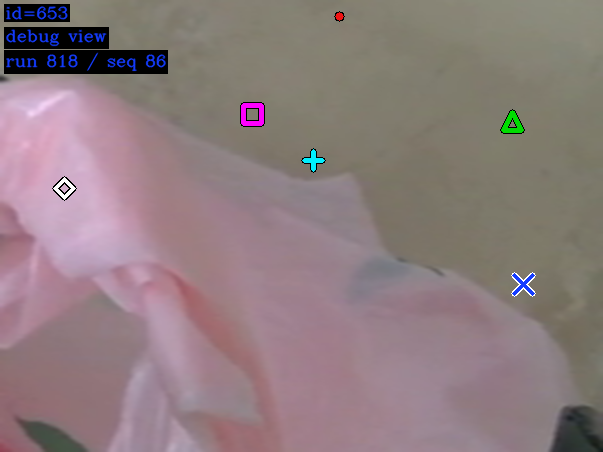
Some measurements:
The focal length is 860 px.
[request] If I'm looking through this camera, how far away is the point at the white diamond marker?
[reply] About 0.133 m.
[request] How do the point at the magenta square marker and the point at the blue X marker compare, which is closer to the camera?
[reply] The point at the blue X marker is nearer the lens.
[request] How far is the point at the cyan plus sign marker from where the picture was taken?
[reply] 0.445 m from the camera.
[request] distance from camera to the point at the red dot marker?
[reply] Around 0.484 m.
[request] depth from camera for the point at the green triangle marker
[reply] I'd say 0.428 m.
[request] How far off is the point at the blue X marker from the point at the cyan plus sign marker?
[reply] About 0.122 m, straight-line.
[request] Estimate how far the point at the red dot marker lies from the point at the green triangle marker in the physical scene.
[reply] It comes to 0.120 m.
